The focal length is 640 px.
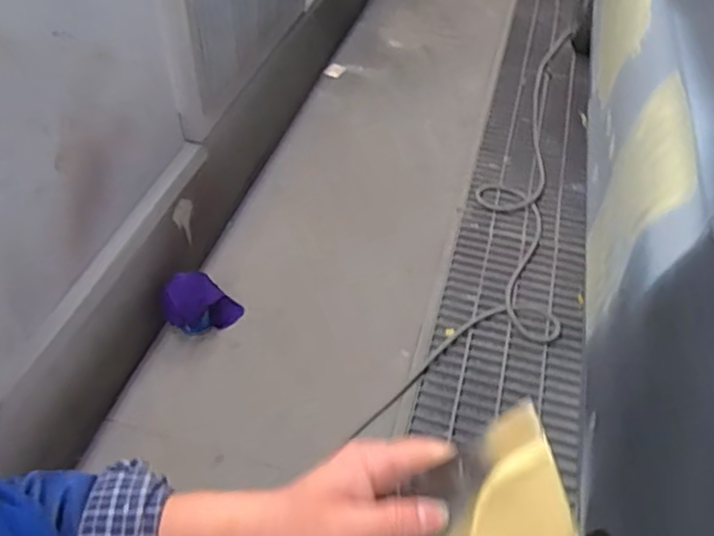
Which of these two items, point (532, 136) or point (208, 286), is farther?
point (532, 136)

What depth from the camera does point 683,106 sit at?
45.02 inches

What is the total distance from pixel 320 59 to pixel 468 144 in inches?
28.95

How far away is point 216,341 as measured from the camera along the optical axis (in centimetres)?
183.5

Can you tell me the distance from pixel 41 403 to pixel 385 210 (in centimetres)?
140.4

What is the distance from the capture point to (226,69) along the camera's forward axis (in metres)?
1.88

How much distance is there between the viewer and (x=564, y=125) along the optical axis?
8.752 ft

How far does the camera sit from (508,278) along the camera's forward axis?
6.709ft

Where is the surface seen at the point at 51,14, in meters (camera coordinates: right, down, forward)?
(-0.534, -0.443, 1.113)

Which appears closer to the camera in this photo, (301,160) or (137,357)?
(137,357)

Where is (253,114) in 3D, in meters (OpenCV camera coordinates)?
(-0.351, -0.521, 2.157)

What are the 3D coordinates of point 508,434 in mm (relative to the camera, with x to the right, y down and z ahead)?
(80, 88, 337)

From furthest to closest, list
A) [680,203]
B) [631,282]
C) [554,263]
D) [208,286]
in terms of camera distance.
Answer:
[554,263], [208,286], [631,282], [680,203]

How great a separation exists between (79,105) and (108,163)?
16.7 centimetres

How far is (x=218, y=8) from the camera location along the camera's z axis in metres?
1.70

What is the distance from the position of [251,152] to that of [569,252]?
1.14 meters

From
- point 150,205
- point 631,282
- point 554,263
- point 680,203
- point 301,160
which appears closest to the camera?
point 680,203

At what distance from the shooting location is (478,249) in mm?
2158

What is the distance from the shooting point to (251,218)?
87.71 inches

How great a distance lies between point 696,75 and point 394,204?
51.01 inches

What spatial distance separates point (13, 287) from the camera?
113.7 centimetres

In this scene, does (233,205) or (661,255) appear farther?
(233,205)

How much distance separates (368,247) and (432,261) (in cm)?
23.0
